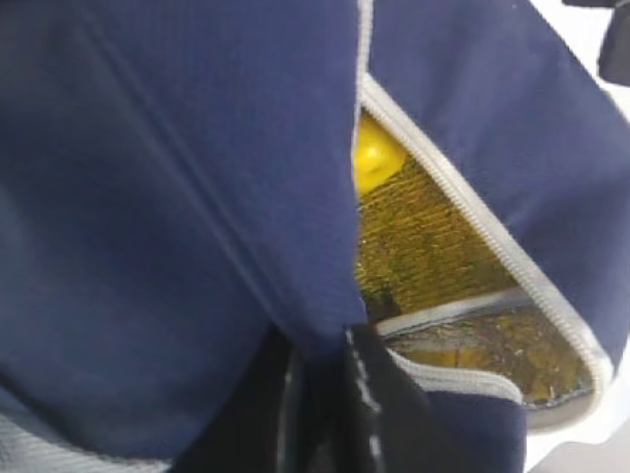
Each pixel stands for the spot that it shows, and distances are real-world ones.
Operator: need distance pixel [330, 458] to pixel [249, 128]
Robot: Approx. 5.2 cm.
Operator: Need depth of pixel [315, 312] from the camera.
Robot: Approx. 10.1 cm.
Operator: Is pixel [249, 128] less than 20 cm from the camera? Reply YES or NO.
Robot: YES.
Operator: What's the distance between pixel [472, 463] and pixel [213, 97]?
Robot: Approx. 5.5 cm.
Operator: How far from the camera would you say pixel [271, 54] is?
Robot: Approx. 9.6 cm.
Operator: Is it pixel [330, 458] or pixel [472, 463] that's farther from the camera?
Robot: Pixel [330, 458].
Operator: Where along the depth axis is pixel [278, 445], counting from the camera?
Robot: Approx. 8.3 cm.
